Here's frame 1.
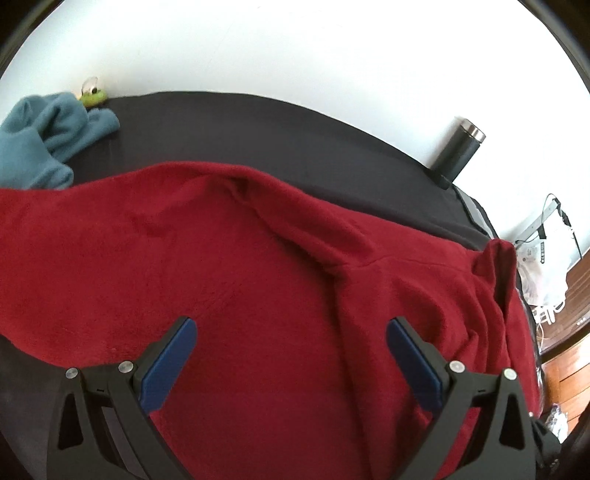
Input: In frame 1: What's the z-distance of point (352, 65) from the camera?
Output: about 311 millimetres
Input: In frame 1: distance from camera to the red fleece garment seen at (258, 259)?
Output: about 166 millimetres
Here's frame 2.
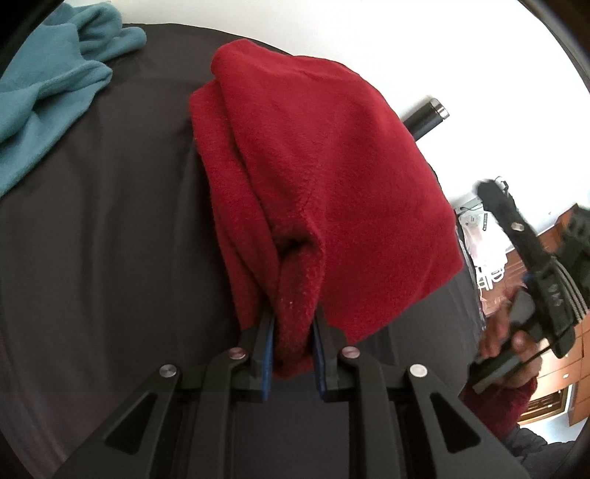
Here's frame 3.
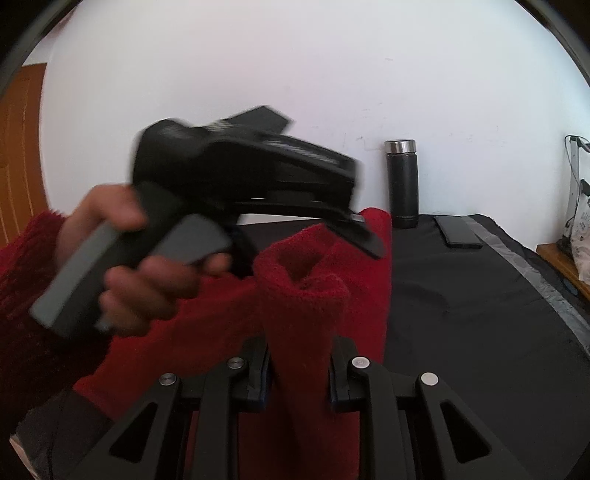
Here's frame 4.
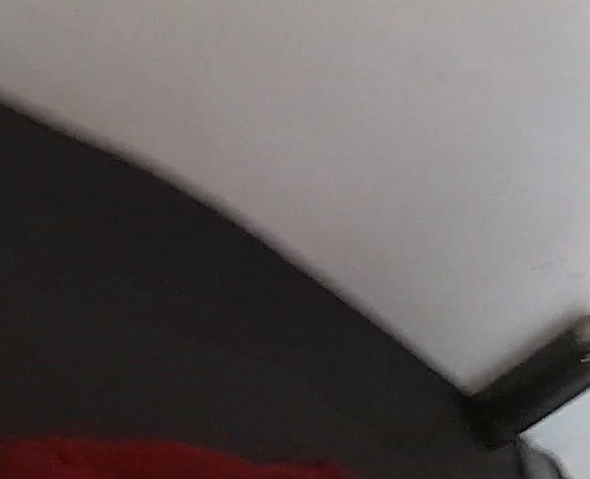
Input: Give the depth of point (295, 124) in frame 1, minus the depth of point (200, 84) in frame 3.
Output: -80 millimetres
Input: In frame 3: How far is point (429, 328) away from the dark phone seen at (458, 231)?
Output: about 294 millimetres
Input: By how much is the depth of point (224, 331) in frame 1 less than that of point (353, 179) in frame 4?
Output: 319 millimetres
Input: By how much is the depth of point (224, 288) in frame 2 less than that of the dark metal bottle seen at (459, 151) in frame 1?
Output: 280 millimetres
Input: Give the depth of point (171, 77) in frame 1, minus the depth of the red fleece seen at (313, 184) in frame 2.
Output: 182 millimetres
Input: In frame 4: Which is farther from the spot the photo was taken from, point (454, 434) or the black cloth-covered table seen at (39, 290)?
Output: point (454, 434)
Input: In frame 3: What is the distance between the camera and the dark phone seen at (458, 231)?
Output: about 381 millimetres
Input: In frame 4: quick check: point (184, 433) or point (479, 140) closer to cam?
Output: point (184, 433)
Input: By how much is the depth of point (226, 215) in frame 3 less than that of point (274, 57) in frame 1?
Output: 169 millimetres
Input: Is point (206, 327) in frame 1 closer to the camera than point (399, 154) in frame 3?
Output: yes
